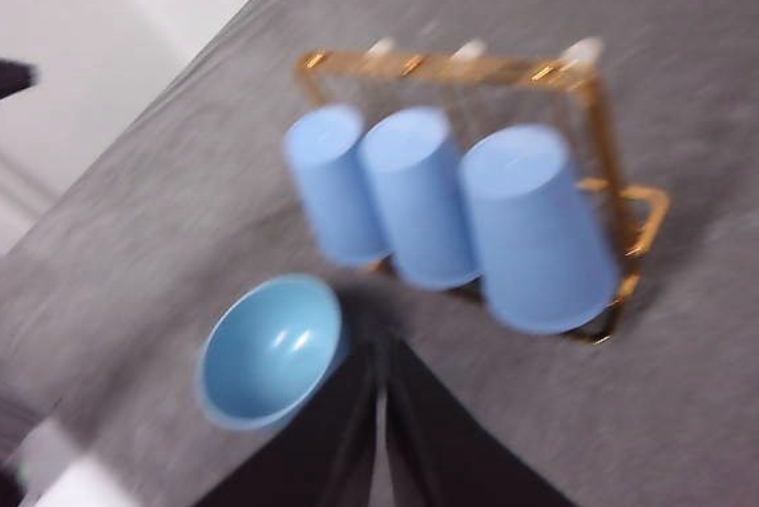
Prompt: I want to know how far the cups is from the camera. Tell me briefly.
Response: About 32.4 cm.

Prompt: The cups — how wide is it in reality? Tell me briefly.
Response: Just about 7.2 cm.

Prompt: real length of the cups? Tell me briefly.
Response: Around 12.3 cm, longest side.

